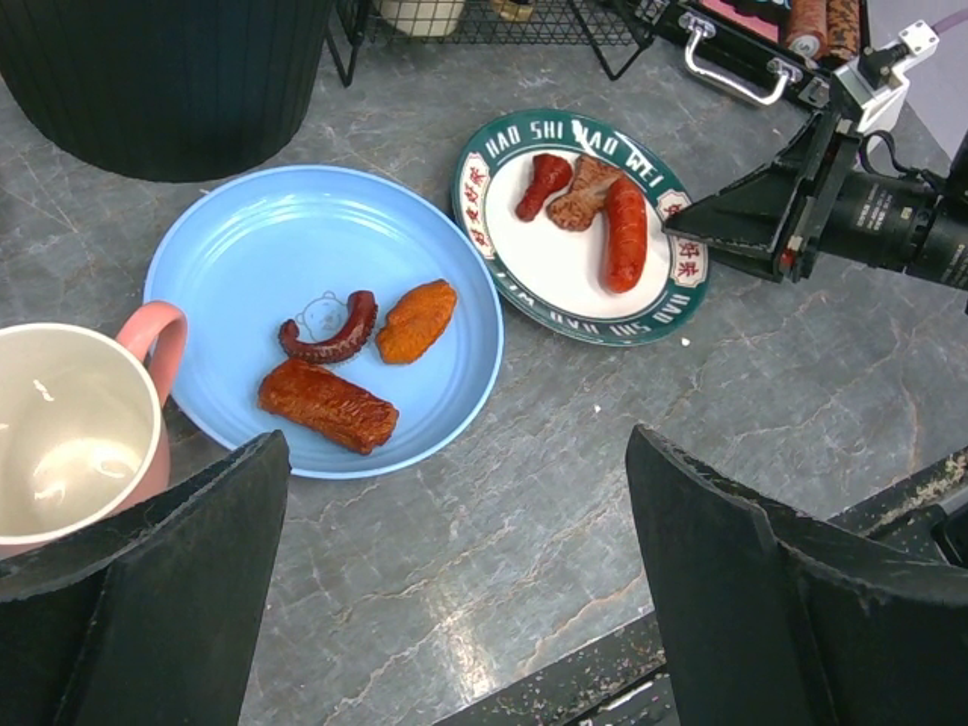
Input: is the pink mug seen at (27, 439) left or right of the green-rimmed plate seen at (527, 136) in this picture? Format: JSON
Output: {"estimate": "left"}
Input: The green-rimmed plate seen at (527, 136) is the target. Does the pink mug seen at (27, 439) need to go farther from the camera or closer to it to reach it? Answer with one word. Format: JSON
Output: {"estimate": "farther"}
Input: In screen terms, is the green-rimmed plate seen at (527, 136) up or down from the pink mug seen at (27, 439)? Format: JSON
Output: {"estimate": "up"}
